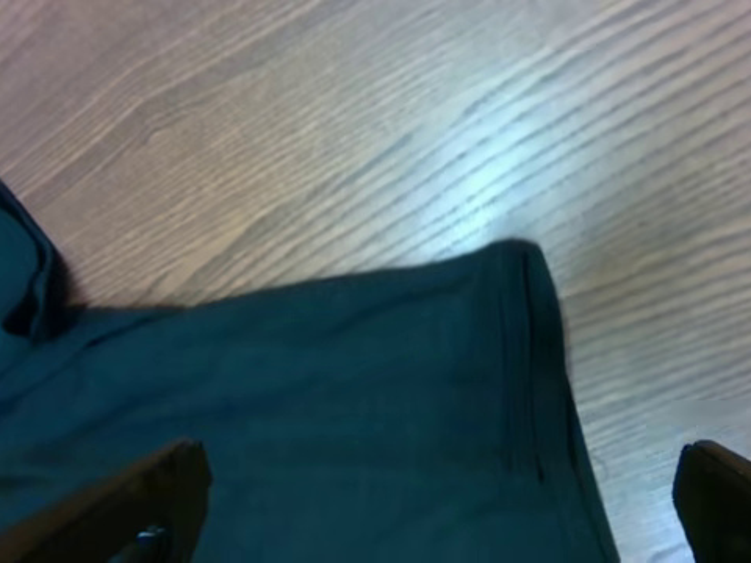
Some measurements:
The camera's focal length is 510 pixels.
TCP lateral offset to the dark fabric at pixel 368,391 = left 0.05 metres
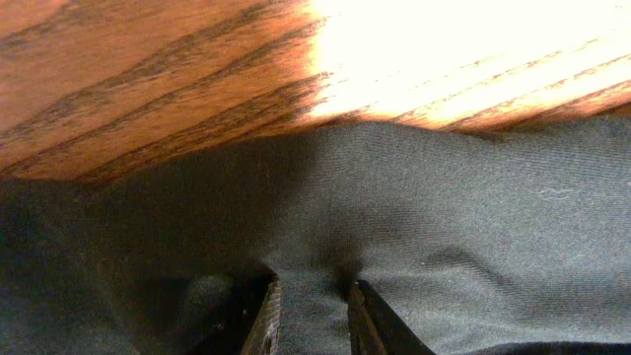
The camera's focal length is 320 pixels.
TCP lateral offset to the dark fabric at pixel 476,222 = right 0.05 metres
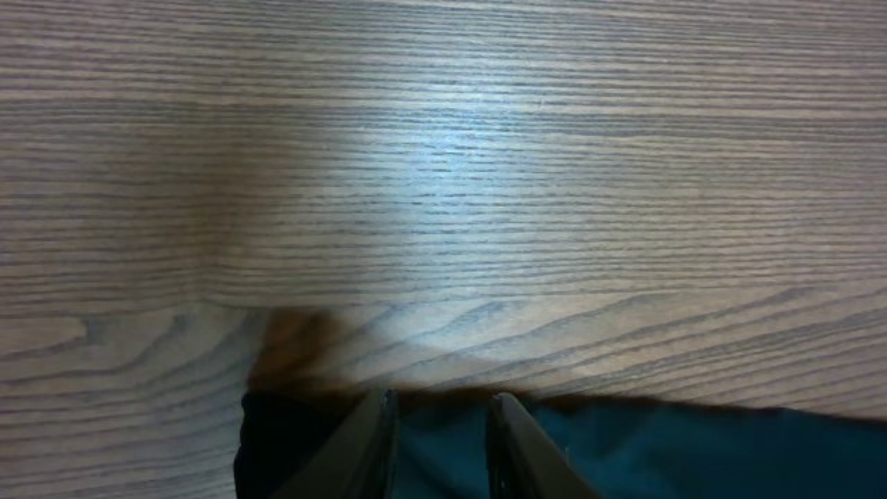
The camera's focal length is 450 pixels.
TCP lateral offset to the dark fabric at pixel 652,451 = right 0.12 metres
